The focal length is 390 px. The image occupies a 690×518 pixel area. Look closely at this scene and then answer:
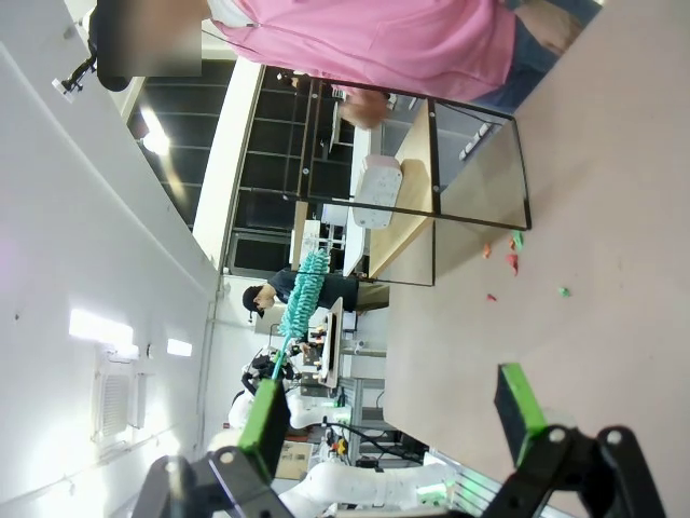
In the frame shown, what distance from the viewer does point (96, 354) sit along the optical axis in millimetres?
2397

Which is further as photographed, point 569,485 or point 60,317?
point 60,317

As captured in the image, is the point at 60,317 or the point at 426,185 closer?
the point at 426,185

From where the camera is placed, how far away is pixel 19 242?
59.81 inches

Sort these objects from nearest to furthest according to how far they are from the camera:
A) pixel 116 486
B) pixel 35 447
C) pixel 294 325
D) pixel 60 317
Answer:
pixel 294 325
pixel 35 447
pixel 60 317
pixel 116 486

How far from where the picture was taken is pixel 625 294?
319 millimetres

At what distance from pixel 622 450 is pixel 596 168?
0.409m

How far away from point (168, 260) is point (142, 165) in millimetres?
1206

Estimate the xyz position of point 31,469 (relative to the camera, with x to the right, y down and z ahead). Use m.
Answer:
(-1.675, 1.089, 1.468)

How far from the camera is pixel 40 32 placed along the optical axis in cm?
118.3

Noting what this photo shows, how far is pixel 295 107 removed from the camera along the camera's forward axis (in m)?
5.328

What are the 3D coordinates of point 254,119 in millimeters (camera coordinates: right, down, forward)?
(-1189, -2181, 5296)

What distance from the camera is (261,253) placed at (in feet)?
16.988

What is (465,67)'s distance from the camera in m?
0.545

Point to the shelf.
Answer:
(415, 210)

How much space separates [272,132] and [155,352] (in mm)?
3378

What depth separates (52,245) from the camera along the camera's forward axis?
5.993ft

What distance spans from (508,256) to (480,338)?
0.149 m
